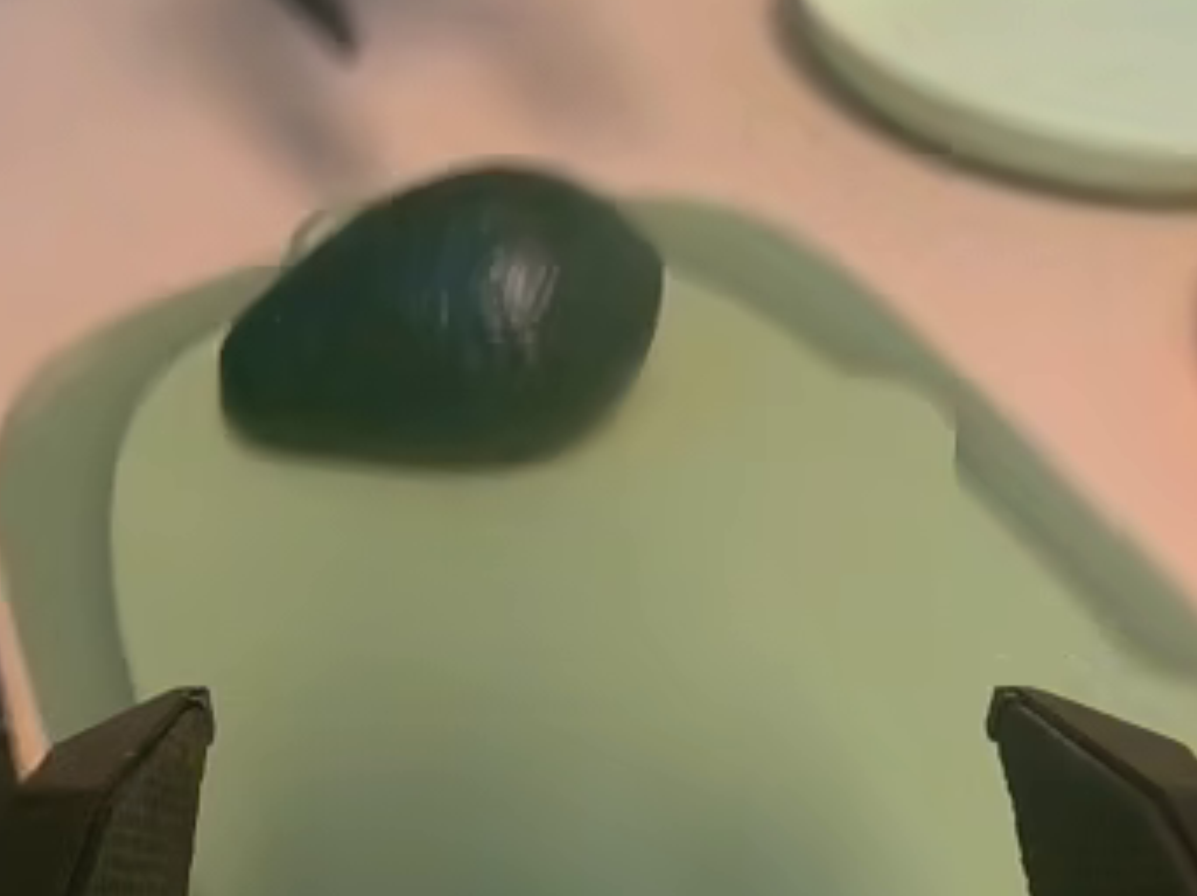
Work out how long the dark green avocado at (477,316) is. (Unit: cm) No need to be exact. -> 8 cm or so.
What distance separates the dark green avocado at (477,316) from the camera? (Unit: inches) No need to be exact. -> Around 10 in.
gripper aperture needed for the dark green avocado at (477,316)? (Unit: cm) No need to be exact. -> It's about 5 cm across.
